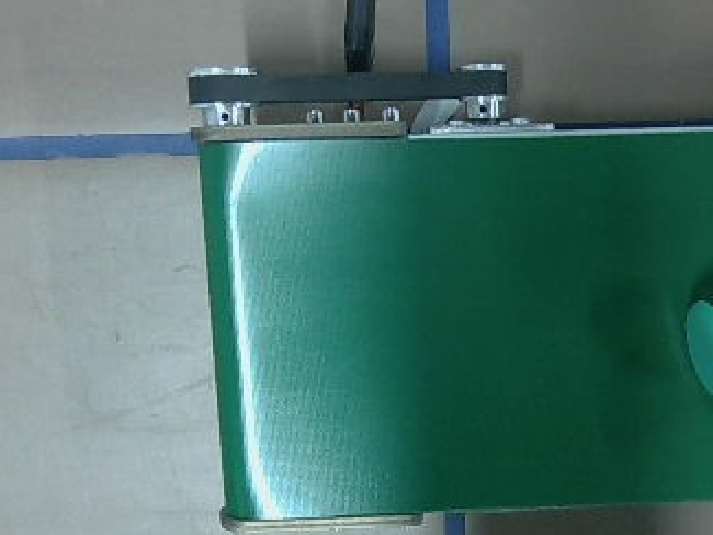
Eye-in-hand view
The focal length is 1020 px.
- At what distance from the camera does the spot at column 202, row 97 appear?
A. 0.392 metres B. 1.038 metres C. 0.638 metres D. 0.240 metres
- A
- At what distance from the camera does the spot at column 481, row 47 appear?
A. 0.651 metres B. 0.946 metres C. 0.449 metres
- C
- At what distance from the camera does the spot at column 277, row 402 appear?
A. 0.666 metres B. 0.399 metres C. 1.112 metres
- B
- At what distance from the camera does the spot at column 369, row 454 appear?
A. 0.583 metres B. 0.275 metres C. 0.400 metres
- C
